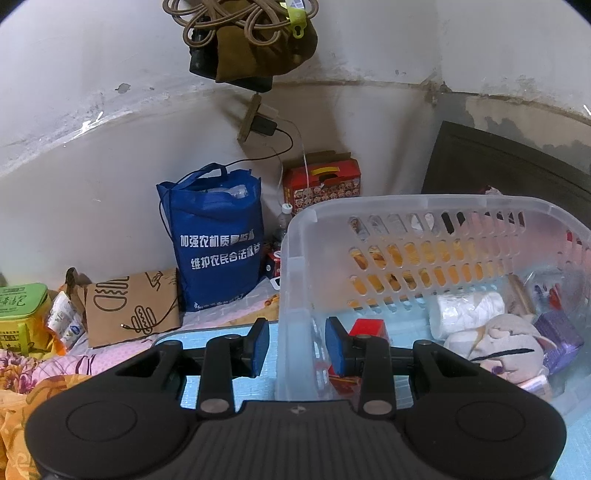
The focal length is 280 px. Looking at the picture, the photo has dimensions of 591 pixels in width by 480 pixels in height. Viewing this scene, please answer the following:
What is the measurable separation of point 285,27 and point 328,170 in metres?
0.502

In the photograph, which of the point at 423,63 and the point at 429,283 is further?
the point at 423,63

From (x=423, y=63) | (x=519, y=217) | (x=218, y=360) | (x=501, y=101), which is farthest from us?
(x=423, y=63)

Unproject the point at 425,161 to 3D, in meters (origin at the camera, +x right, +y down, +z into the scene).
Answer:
(0.567, -0.446, 1.051)

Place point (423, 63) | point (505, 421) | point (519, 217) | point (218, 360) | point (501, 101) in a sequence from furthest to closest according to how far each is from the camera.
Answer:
point (423, 63), point (501, 101), point (519, 217), point (218, 360), point (505, 421)

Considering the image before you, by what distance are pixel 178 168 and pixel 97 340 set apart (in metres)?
0.523

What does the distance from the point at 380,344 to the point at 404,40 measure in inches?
44.39

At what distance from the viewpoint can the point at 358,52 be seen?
2.265 ft

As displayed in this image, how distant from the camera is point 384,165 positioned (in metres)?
0.970

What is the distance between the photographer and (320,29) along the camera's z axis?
605 mm

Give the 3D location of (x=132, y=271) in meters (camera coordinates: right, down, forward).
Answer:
(-0.492, 0.024, 0.726)

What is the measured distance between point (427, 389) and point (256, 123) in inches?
28.68

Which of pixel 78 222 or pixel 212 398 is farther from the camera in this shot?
pixel 78 222

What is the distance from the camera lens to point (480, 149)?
811 millimetres

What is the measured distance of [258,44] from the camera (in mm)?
376

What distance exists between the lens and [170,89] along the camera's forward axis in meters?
0.534

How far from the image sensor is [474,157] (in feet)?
2.758

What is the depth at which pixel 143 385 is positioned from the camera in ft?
0.206

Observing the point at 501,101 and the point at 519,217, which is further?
the point at 501,101

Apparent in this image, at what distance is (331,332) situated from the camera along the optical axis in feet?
0.373

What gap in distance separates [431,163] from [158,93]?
1036mm

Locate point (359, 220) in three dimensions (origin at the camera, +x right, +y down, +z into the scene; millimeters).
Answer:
(47, -32, 196)

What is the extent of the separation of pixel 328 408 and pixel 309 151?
2.785ft
